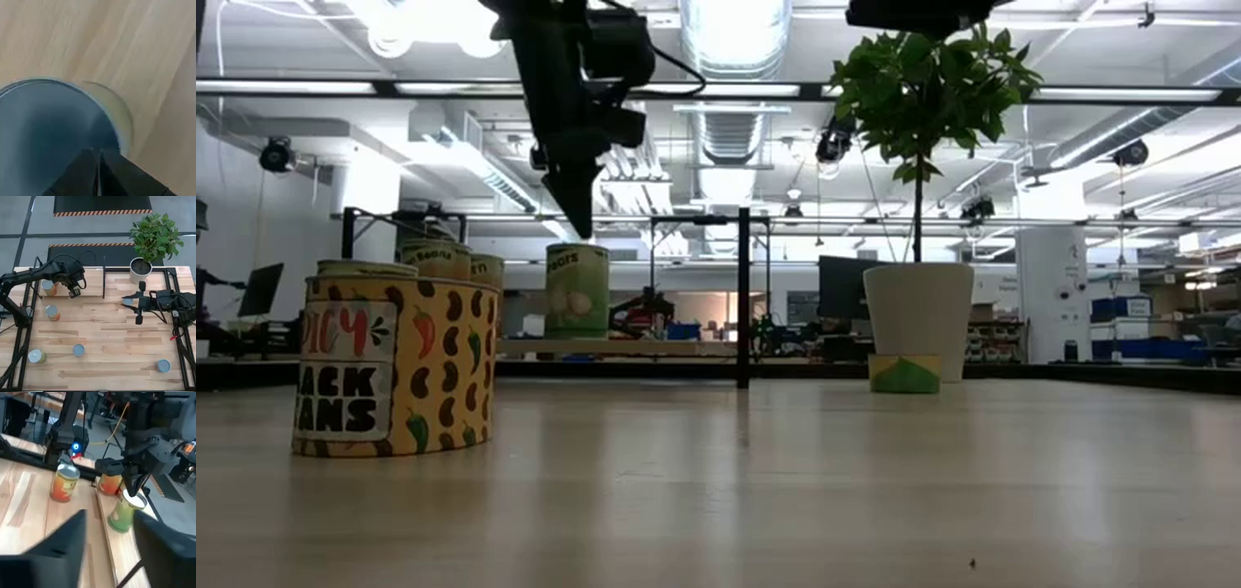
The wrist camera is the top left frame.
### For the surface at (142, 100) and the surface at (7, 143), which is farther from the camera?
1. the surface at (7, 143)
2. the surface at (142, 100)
2

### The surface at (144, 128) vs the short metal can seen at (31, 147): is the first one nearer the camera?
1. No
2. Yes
1

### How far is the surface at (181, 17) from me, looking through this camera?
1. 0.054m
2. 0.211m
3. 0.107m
2

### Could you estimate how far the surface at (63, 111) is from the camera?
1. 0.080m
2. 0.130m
2

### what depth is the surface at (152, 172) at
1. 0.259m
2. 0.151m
1

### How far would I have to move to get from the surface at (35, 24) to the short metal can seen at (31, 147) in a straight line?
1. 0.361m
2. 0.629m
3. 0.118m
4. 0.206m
3

